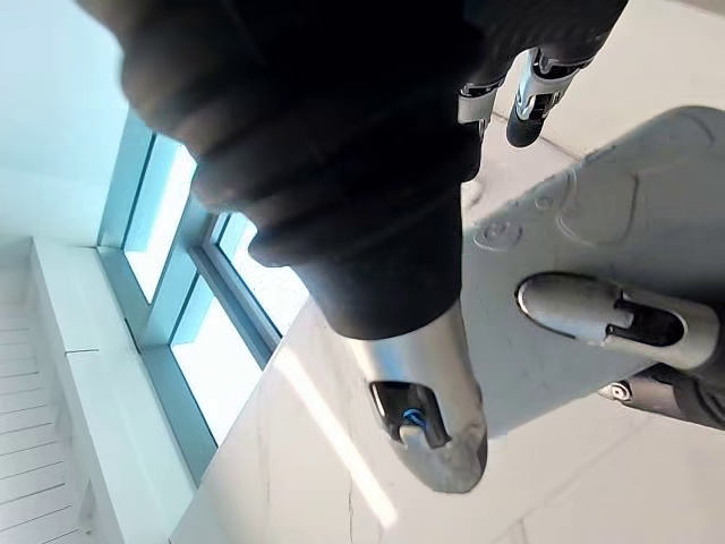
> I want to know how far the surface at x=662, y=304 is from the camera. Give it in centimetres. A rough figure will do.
9
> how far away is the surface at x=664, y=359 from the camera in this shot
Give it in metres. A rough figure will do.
0.09
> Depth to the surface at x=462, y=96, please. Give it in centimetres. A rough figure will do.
14
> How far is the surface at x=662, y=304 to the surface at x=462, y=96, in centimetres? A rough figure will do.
10
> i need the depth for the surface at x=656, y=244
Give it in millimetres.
105
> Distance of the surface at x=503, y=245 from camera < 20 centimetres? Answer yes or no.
Yes.
